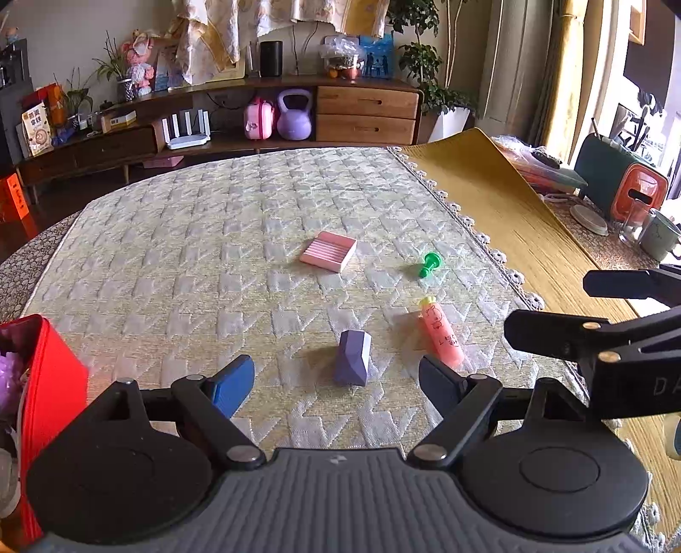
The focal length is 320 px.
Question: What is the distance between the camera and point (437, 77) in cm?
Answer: 139.9 cm

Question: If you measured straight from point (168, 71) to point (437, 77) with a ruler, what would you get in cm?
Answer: 149.6 cm

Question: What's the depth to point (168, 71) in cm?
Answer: 131.2 cm

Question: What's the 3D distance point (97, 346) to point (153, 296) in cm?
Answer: 7.0 cm

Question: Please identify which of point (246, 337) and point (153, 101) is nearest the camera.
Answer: Point (246, 337)

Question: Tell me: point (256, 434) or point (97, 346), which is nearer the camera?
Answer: Point (256, 434)

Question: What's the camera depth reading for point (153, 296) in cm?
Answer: 25.0 cm

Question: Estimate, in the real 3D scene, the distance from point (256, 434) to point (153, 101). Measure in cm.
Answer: 175.1 cm

